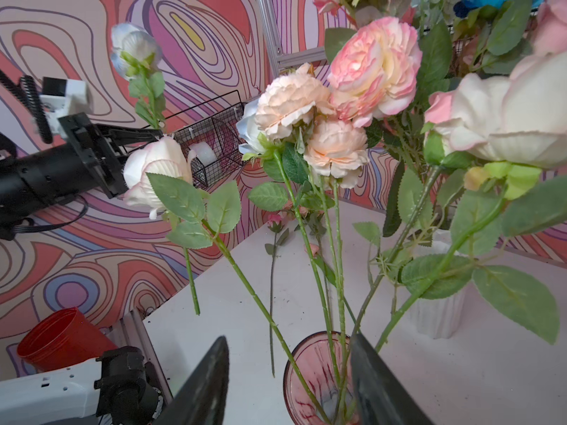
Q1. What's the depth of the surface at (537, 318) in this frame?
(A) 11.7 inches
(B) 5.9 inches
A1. B

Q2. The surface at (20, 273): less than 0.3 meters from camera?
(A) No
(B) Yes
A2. A

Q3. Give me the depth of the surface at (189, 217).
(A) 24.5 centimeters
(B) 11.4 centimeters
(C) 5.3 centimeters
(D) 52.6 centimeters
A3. A

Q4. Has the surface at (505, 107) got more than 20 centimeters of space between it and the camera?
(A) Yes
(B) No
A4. B

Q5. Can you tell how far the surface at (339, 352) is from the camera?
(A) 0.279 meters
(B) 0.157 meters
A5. A

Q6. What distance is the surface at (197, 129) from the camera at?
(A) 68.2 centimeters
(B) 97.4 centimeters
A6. A

